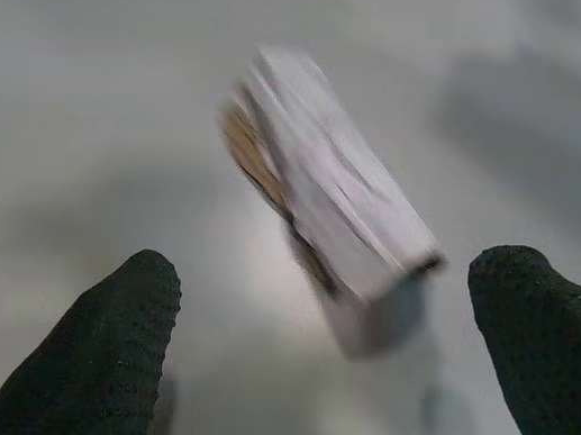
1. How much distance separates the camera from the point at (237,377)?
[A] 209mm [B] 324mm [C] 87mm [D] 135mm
D
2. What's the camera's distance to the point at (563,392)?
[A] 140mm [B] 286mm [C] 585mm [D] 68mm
D
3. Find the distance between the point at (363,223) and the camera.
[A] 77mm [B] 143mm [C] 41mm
B
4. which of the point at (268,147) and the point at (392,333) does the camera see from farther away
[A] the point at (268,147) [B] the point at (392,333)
A
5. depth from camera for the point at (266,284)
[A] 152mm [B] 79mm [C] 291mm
A
